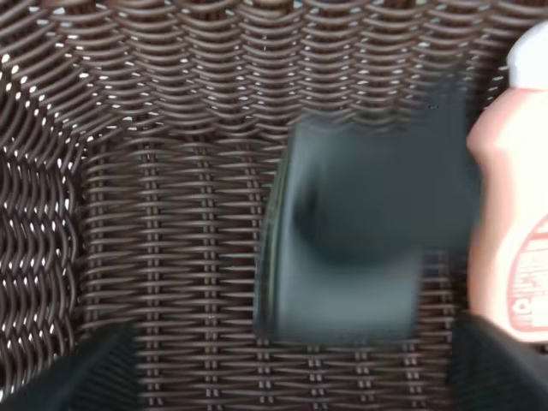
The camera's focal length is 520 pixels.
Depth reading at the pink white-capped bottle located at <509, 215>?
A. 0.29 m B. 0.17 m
B
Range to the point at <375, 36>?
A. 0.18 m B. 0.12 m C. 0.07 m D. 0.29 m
A
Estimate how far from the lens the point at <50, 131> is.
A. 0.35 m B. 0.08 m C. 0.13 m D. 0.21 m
D
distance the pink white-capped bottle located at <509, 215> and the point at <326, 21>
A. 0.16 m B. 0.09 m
B
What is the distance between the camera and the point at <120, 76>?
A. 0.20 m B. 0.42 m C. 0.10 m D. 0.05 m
A
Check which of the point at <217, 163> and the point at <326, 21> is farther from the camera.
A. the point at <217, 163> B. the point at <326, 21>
A
